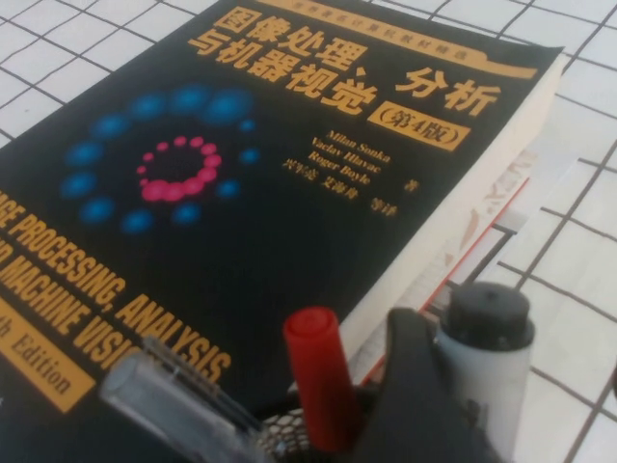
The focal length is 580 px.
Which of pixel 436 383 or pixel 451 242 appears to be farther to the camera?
pixel 451 242

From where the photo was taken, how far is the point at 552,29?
1.206 ft

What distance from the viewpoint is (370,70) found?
26.9 cm

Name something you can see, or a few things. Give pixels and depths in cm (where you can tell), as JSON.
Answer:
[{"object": "black cap", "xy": [490, 313]}, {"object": "clear-barrelled pen", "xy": [174, 403]}, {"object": "red-capped pen", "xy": [320, 374], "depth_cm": 9.6}]

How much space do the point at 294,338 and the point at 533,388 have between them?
0.546 ft

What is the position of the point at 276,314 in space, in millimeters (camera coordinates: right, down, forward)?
(-8, 26, 194)

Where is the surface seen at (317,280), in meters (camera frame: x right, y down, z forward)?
(0.006, 0.014, 0.200)

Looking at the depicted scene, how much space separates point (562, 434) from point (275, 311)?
0.380 ft

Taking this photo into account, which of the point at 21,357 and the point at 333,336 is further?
the point at 21,357

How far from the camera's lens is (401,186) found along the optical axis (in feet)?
0.729

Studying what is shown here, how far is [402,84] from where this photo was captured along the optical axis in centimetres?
26.0

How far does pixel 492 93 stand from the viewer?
24.8 centimetres

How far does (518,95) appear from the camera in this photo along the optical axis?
24.4 cm

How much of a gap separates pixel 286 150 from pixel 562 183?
0.466ft

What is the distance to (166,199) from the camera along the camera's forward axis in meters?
0.234

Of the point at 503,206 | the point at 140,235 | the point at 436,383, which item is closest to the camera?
the point at 436,383

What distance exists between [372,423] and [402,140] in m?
0.180

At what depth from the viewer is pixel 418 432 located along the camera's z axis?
7.0 centimetres
